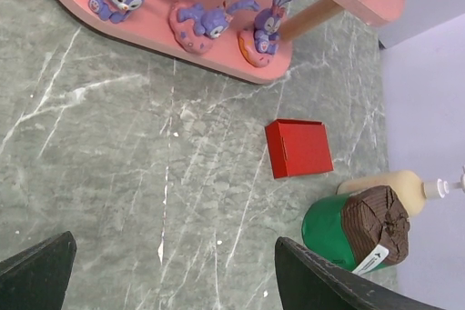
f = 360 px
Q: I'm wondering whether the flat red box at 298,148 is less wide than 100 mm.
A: yes
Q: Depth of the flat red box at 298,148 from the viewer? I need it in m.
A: 0.538 m
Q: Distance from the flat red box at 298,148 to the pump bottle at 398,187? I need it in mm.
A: 167 mm
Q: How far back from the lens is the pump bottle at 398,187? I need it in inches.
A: 21.5 in
